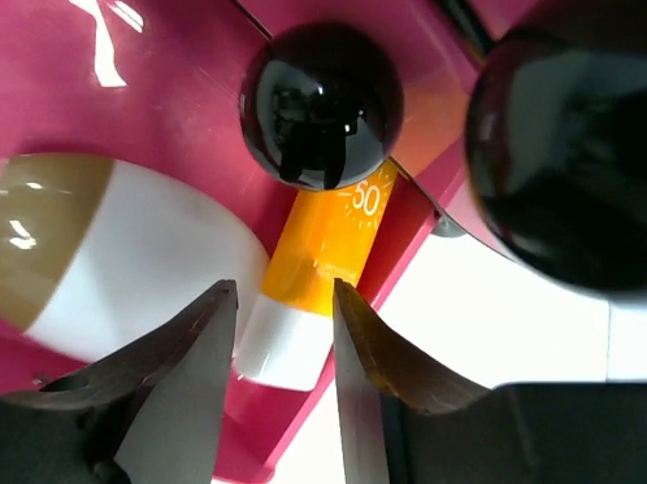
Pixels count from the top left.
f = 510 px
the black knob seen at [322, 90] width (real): 0.034 meters
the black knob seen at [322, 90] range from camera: 0.097 meters
